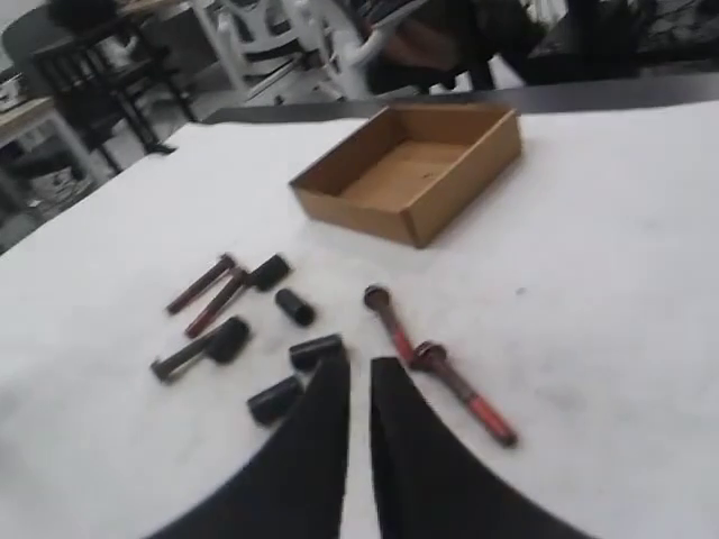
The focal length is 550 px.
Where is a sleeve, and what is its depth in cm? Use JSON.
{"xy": [316, 349], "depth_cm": 34.7}
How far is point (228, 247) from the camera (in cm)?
52.5
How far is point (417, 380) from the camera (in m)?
0.316
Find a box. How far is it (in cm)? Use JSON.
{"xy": [360, 212], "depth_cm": 43.6}
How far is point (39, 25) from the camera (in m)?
2.299
